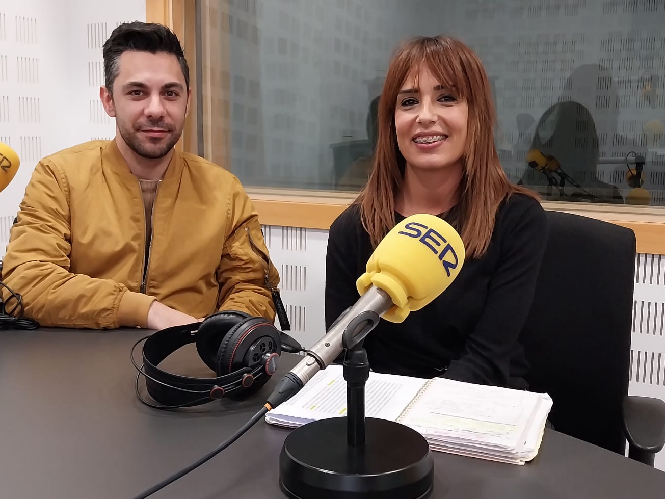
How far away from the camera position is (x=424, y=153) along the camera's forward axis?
4.92ft

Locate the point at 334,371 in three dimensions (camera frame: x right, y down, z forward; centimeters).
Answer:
(0, 21, 116)

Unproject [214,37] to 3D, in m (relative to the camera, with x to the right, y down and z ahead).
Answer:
(-0.48, -0.86, 2.74)

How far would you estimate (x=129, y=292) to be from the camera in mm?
1577

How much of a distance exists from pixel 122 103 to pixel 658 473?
5.42 ft

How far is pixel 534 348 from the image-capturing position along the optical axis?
5.08 feet

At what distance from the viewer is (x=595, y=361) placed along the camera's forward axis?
1.46m

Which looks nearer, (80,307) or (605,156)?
(80,307)

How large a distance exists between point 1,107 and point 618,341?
7.21 ft

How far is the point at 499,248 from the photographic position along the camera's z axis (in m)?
1.48

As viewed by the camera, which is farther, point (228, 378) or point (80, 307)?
point (80, 307)

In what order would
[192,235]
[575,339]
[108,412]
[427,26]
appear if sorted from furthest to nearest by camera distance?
[427,26] > [192,235] > [575,339] > [108,412]

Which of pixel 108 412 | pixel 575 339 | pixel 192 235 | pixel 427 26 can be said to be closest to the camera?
pixel 108 412

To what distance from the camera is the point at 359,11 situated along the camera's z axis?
2.47m

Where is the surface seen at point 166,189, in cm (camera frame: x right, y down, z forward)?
(-47, -17, 191)

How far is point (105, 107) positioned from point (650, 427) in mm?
1683

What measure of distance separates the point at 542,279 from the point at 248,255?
82 cm

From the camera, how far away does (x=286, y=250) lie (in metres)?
2.45

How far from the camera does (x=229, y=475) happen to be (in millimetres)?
819

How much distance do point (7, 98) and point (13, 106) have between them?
4 centimetres

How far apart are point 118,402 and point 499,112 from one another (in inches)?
65.3

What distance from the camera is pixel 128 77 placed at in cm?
195

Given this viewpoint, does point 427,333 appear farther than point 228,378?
Yes
